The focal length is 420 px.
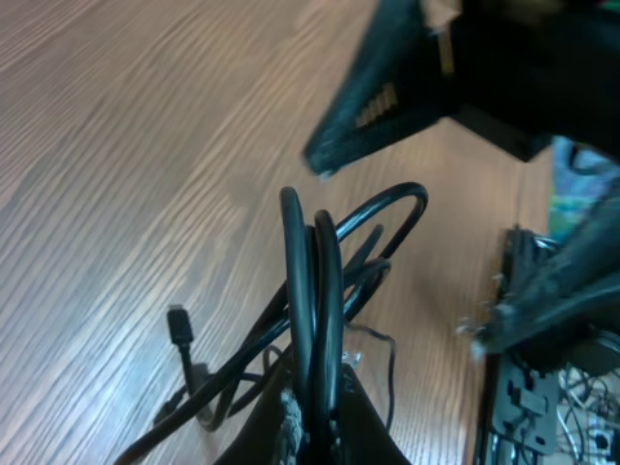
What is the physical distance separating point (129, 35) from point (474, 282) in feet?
1.617

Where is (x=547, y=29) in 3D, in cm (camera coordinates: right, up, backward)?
(7.6, 6.5, -13.1)

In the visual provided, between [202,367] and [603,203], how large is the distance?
327mm

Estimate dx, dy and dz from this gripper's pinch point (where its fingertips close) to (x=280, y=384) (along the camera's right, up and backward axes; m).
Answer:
(-0.008, 0.005, 0.016)

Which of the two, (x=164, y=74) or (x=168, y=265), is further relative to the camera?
(x=164, y=74)

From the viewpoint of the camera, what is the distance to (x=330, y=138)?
0.170 meters

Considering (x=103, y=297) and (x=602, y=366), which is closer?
(x=602, y=366)

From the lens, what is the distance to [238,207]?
434mm

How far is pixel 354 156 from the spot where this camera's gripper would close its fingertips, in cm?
11.2

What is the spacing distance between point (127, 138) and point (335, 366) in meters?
0.423

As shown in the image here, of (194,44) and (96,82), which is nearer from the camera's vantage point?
(96,82)

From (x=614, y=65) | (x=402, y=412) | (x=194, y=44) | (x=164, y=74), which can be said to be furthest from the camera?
(x=194, y=44)

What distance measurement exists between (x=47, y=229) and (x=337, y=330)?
376 mm

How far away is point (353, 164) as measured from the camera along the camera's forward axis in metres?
0.499

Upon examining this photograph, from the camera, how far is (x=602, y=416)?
4.514 ft

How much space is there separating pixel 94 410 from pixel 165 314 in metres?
0.088

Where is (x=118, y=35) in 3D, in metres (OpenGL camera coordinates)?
(-0.222, 0.228, -0.491)

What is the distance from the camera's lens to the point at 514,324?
0.112 m

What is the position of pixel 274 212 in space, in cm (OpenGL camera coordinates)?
(-3.7, 2.1, -44.2)

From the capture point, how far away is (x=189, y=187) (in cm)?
42.9

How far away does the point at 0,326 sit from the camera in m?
0.332

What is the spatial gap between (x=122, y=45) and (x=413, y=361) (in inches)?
18.60

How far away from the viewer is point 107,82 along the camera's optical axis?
45.8 centimetres

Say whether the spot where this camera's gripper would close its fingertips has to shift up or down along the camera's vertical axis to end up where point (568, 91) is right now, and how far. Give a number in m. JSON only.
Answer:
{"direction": "up", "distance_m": 0.081}

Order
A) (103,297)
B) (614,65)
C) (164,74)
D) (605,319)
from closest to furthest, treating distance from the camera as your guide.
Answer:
(614,65) < (605,319) < (103,297) < (164,74)

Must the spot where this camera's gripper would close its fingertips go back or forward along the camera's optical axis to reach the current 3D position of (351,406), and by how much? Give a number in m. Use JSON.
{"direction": "back", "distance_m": 0.025}

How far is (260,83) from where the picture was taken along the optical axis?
1.700ft
